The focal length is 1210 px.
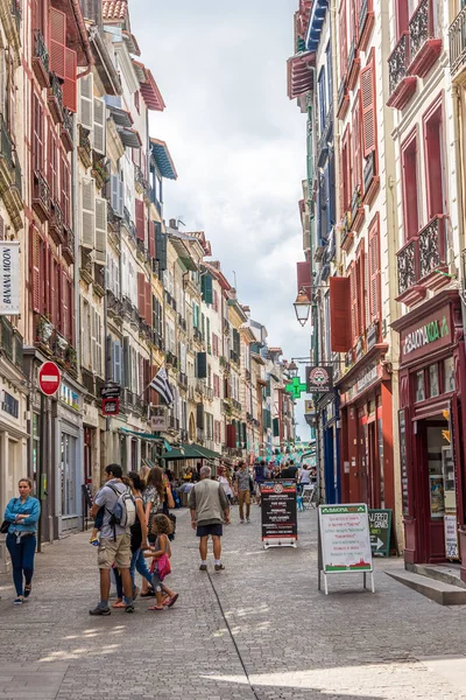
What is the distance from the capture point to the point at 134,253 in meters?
47.7

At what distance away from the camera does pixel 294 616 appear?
13086 millimetres

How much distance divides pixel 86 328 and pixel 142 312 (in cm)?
1224

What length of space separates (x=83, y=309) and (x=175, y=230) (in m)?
28.6

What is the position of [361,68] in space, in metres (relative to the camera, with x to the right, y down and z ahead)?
(2.58, -5.64, 24.36)

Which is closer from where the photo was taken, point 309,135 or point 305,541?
point 305,541

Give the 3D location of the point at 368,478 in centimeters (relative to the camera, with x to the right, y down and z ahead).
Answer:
(281, 267, 2519)

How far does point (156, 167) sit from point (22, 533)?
1740 inches

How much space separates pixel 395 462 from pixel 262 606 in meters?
7.34

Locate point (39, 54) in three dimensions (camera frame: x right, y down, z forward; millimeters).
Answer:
(-4640, -7064, 29047)

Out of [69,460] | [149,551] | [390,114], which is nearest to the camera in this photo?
[149,551]

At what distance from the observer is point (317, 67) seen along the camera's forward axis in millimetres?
36062

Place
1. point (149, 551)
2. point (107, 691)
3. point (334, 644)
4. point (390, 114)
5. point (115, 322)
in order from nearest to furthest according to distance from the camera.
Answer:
1. point (107, 691)
2. point (334, 644)
3. point (149, 551)
4. point (390, 114)
5. point (115, 322)

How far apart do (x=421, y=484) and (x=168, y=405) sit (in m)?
32.3

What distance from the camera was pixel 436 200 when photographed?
1714 centimetres

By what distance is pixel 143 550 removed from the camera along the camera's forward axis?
49.7 feet

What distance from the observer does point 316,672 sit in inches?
373

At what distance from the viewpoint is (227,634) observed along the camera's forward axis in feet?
39.1

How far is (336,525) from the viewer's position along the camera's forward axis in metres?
15.5

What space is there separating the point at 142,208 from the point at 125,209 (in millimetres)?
4453

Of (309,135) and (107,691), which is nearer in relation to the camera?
(107,691)

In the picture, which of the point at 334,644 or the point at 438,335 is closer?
the point at 334,644

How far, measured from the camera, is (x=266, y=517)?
79.6 ft
